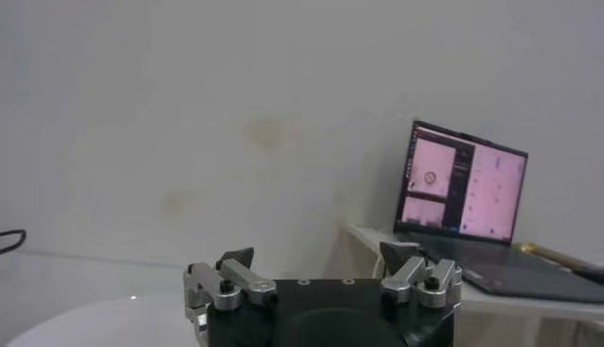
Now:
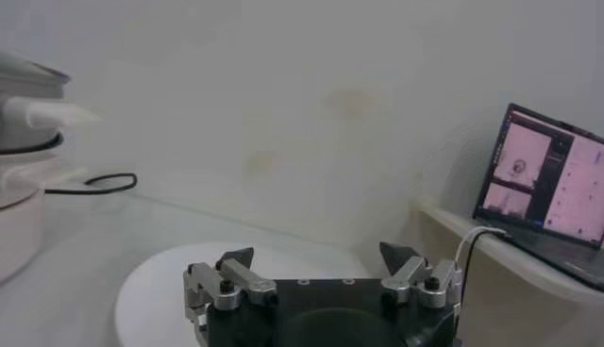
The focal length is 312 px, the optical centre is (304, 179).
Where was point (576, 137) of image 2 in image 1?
[476, 146]
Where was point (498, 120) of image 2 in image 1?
[406, 136]
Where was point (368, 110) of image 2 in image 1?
[283, 137]
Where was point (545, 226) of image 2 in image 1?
[461, 231]
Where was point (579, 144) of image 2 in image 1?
[481, 152]
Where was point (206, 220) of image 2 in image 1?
[118, 269]
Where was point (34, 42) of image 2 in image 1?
out of view
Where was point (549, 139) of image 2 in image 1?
[453, 149]
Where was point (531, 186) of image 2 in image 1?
[443, 195]
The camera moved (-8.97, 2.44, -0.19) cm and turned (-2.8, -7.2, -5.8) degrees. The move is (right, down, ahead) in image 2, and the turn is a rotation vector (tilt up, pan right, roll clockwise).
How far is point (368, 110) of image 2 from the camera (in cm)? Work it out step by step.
Match in image 1: (283, 137)
Lens distortion: small
Without the rotation = (283, 137) rotated by (2.8, 7.2, 5.8) degrees = (327, 121)
Shift in x = 327 − 368 = -41 px
Pixels from centre = 327 − 304 = 23 px
Depth = (focal length × move right − pixels from centre × move ahead) ÷ shift = (312 × (-8.97) − 23 × (-0.19)) ÷ (-41) = (-2798.64 − (-4.37)) ÷ (-41) = -2794.27 ÷ (-41) = 68.2 cm
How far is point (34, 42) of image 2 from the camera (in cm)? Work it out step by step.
Match in image 1: out of view, so can't triangulate
Depth ≈ 56.1 cm
